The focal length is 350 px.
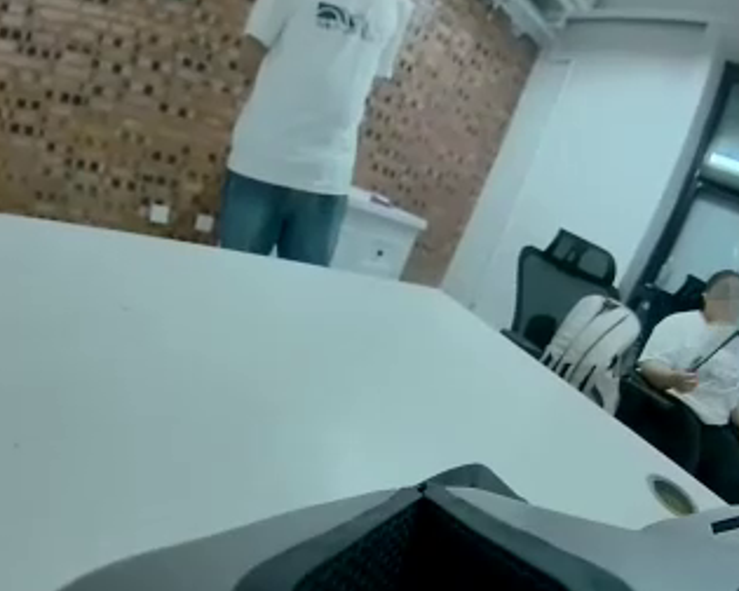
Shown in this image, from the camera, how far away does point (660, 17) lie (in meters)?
1.470

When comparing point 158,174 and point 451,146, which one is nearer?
point 158,174

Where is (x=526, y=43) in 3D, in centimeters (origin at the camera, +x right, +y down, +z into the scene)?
(114.0, -195.0, 224.0)

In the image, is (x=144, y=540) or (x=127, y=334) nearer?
(x=144, y=540)

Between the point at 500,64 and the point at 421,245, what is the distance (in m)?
1.480

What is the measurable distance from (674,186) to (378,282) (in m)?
2.105

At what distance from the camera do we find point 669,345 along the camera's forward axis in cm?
117.1

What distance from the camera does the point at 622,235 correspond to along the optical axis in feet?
5.697

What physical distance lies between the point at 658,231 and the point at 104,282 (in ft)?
7.937

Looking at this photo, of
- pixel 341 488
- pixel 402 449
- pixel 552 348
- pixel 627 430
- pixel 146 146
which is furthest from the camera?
pixel 146 146

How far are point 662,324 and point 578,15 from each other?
2.213 m

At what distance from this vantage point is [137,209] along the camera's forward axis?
1.680 meters

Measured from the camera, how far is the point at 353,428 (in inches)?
9.48

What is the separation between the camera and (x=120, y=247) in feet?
1.208

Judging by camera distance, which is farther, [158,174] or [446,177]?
[446,177]

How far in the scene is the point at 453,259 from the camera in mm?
2820

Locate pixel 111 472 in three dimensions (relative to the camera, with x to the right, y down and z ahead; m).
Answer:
(-0.129, 0.084, 0.146)

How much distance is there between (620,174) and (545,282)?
1119 mm

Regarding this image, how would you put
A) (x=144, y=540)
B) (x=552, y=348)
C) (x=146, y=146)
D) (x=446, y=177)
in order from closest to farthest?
(x=144, y=540)
(x=552, y=348)
(x=146, y=146)
(x=446, y=177)

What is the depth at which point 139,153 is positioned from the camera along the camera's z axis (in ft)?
5.162

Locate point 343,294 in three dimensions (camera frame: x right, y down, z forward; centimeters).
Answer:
(-3.4, -0.2, 47.0)

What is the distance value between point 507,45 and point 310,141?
2179 millimetres

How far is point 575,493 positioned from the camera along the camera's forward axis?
0.225 metres
